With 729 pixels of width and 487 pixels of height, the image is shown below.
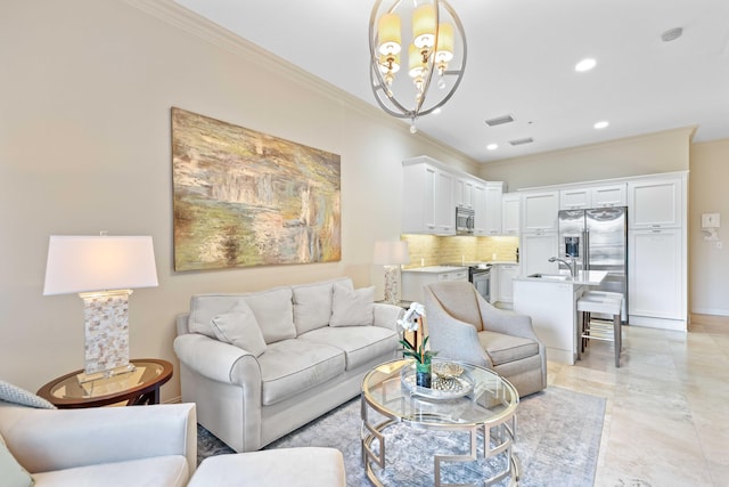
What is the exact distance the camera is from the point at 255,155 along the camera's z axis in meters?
2.97

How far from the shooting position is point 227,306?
2424mm

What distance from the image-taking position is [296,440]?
214 centimetres

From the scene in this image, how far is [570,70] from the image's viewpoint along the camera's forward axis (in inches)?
132

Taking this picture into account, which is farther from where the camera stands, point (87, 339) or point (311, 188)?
point (311, 188)

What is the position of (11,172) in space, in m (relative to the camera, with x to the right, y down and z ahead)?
(-1.97, -0.39, 1.82)

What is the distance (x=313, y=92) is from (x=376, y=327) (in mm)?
2569

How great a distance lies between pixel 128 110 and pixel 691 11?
4240mm

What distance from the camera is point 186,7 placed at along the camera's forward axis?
7.98 feet

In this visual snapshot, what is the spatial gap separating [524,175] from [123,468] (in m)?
7.33

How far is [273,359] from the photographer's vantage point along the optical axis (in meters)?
2.23

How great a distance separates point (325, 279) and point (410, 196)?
6.45 ft

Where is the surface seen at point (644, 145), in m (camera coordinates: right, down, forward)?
(4.69, -1.64, 5.48)

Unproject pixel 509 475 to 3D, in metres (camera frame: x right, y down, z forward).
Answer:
(0.77, 1.23, 1.73)

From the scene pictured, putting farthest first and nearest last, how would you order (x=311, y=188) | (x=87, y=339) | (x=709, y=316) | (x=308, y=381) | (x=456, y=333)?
(x=709, y=316)
(x=311, y=188)
(x=456, y=333)
(x=308, y=381)
(x=87, y=339)

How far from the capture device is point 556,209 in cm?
582

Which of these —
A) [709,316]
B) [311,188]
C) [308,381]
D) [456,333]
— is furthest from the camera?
[709,316]

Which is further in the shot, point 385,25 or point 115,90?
point 115,90

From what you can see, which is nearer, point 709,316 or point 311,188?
point 311,188

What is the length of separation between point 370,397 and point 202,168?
213cm

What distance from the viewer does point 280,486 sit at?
3.54 feet

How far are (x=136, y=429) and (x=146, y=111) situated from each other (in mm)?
2092

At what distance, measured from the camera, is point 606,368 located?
3.35 metres
